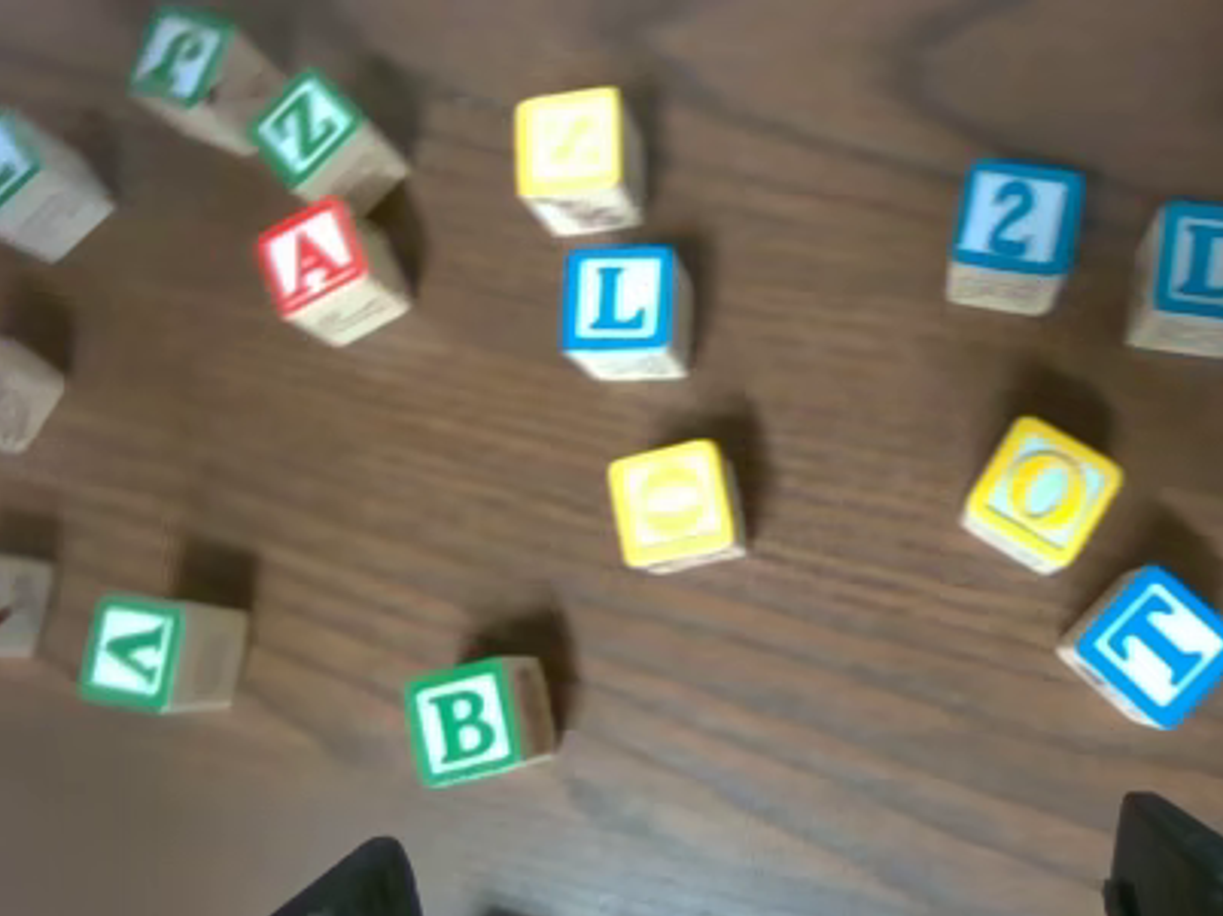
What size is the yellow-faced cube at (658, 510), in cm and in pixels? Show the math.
Physical size ≈ 3.3 cm
Opposite edges: (615, 520), (734, 494)
Apparent size = √((734 - 615)² + (520 - 494)²) = 122 px
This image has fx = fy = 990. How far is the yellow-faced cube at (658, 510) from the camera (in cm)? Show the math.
Depth = focal length · physical size / apparent size = 990 · 3.3 / 122 = 26.8 cm
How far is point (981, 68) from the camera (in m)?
0.299
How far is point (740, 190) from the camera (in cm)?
30.7
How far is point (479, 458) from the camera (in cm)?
31.0
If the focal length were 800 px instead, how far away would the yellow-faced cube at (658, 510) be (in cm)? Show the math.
Depth = focal length · physical size / apparent size = 800 · 3.3 / 122 = 21.6 cm
